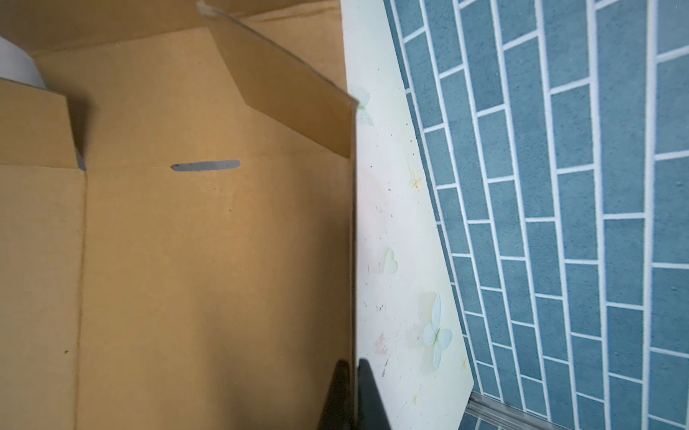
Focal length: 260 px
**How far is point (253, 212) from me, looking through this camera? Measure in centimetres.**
I'd estimate 12.6 cm.

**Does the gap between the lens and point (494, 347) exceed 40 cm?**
yes

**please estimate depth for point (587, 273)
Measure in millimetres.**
Depth: 353 mm.

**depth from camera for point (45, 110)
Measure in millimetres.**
Close to 126 mm.

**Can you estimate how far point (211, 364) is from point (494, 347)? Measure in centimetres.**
Best guess: 55.5 cm.

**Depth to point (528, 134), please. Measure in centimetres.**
33.8 cm or so.

